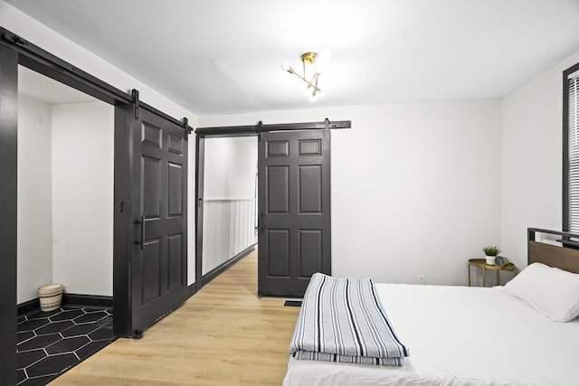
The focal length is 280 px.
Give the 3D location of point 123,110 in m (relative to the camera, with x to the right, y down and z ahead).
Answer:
(-1.62, -0.80, 2.72)

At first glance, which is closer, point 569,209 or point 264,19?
point 264,19

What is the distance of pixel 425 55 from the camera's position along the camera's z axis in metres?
2.45

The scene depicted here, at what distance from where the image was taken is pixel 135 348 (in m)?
2.49

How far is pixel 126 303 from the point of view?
8.77 ft

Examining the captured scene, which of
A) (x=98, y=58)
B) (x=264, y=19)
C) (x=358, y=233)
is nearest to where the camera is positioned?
(x=264, y=19)

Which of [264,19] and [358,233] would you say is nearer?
[264,19]

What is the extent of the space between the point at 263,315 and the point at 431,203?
2.52 meters

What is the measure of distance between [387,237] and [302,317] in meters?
2.21

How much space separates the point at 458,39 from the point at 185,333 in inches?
141

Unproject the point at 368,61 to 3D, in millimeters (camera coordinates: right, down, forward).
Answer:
(719, -1199, 2533)

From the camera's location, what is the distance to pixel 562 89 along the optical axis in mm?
2549

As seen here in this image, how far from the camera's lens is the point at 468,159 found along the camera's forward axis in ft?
11.7

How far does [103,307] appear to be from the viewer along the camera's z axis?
3447mm

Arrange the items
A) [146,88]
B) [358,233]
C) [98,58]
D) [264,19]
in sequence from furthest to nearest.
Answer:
[358,233]
[146,88]
[98,58]
[264,19]

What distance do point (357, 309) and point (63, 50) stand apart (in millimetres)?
2924

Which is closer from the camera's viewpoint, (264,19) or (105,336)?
(264,19)

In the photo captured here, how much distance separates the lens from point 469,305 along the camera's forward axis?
2.20m

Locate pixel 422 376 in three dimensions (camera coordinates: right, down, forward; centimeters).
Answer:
(65, 89, 136)

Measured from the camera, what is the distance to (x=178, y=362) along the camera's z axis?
2.27 metres

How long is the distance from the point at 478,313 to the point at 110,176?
13.1 feet

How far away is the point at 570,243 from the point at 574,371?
151 cm

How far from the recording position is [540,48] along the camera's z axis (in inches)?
91.7
